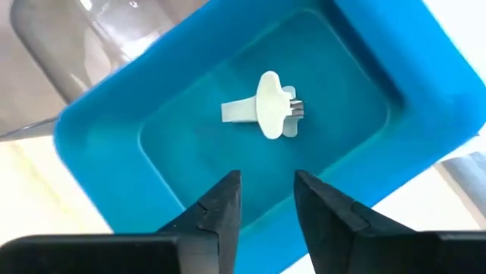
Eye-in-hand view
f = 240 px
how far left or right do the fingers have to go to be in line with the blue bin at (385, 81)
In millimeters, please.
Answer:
right: 86 millimeters
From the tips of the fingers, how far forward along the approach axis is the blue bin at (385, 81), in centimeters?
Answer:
7.8 centimeters
